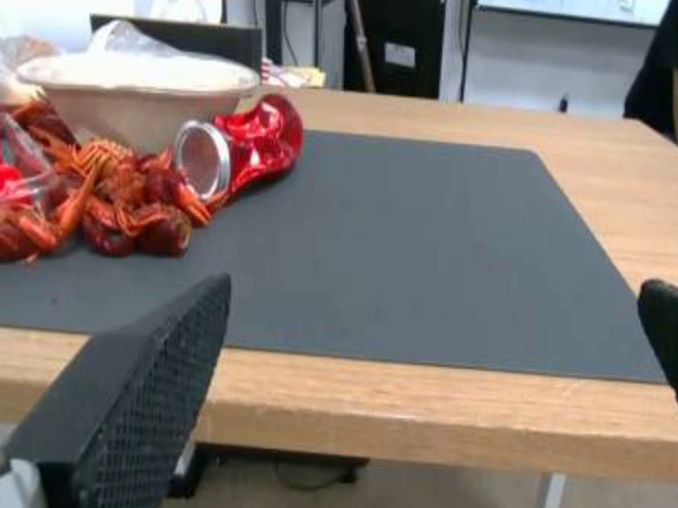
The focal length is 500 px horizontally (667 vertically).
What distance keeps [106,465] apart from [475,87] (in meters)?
2.915

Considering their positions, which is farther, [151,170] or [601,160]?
[601,160]

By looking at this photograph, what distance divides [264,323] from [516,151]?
39.9 cm

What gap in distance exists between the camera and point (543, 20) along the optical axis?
2.613 metres

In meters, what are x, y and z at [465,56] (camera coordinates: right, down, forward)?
(0.656, -0.758, 2.486)

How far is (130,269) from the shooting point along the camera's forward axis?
0.340m

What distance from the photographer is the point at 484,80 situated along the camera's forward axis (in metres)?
2.756

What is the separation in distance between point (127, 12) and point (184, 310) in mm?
840

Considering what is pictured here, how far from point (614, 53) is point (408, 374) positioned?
2.962 metres

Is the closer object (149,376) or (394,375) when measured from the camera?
(149,376)

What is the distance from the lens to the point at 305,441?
23.7 cm

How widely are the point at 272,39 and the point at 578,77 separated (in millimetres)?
2022

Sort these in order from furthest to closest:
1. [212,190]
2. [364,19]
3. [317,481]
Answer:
[364,19]
[317,481]
[212,190]

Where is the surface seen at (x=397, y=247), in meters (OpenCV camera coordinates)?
(0.044, -0.003, 0.362)

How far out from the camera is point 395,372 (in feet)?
0.822

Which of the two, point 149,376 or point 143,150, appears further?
point 143,150

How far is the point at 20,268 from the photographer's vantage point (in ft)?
1.110

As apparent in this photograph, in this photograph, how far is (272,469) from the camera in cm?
122.0

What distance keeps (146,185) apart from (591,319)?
12.94 inches

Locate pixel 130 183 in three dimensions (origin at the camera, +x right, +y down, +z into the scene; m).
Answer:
(-0.158, -0.040, 0.398)

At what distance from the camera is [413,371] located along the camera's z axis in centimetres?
25.1

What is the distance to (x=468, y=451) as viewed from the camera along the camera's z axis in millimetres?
224

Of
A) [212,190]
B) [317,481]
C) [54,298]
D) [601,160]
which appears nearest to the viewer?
[54,298]
